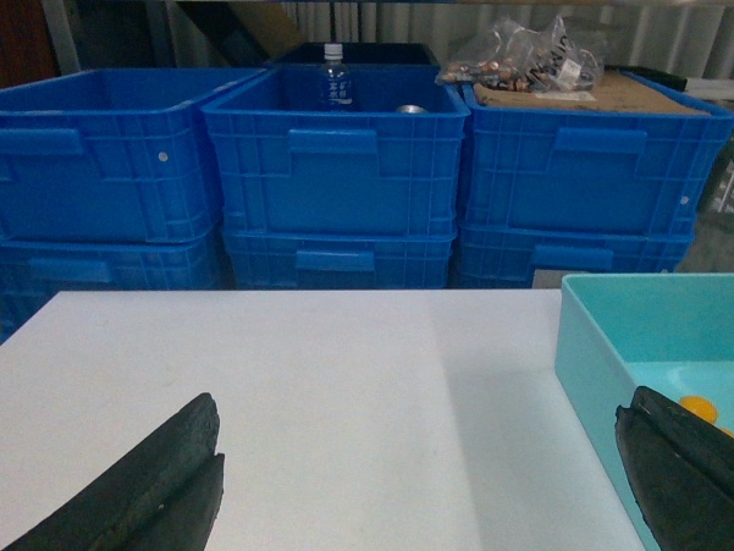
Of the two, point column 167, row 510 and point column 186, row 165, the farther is point column 186, row 165.
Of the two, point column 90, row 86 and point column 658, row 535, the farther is point column 90, row 86.
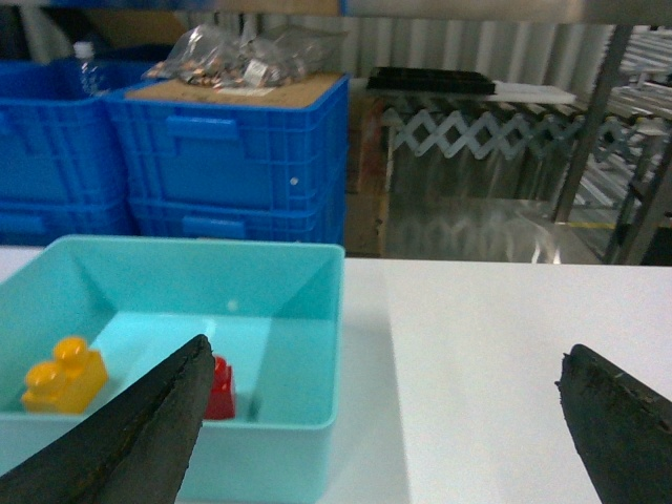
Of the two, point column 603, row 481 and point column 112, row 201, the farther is point column 112, row 201.
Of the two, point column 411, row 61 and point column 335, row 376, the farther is point column 411, row 61.
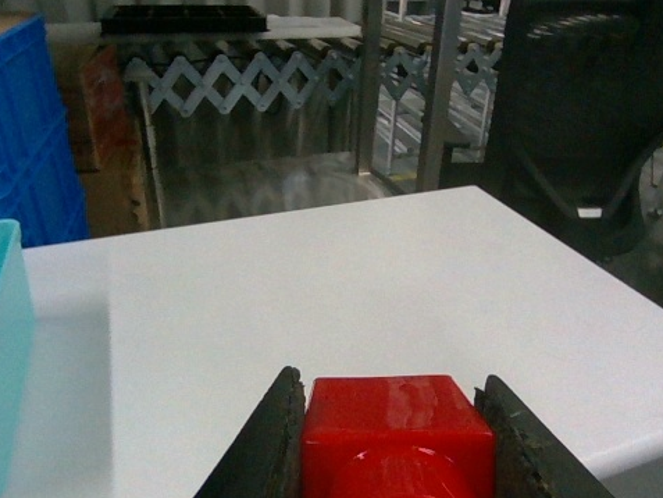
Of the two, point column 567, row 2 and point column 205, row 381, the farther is point column 567, row 2.
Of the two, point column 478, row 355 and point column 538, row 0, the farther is point column 538, row 0.
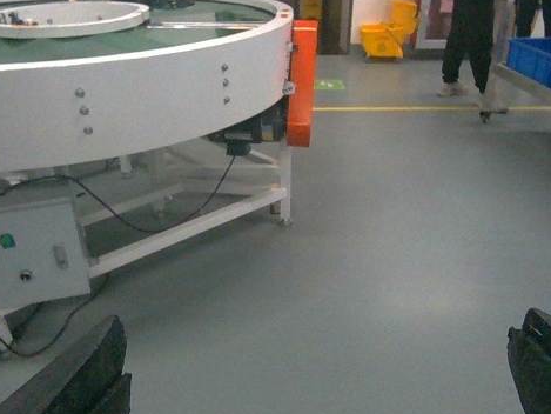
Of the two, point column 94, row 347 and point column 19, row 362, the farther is point column 19, row 362.
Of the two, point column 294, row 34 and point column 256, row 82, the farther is point column 294, row 34.
